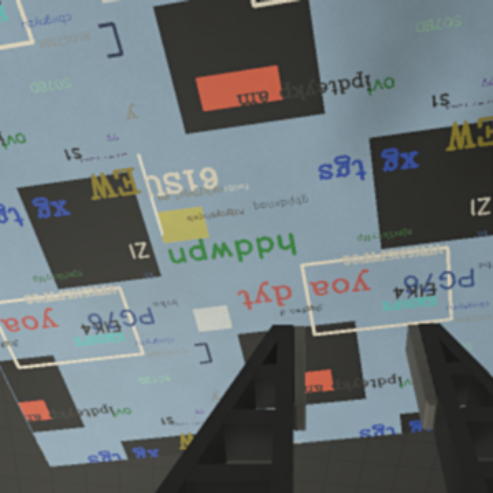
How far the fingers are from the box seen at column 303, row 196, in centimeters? The fingertips are 3.6 cm from the box seen at column 303, row 196.
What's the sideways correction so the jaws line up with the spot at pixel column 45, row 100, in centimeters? Approximately 6.4 cm to the left.
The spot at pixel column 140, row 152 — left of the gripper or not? yep
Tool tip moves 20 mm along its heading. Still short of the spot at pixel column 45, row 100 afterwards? yep
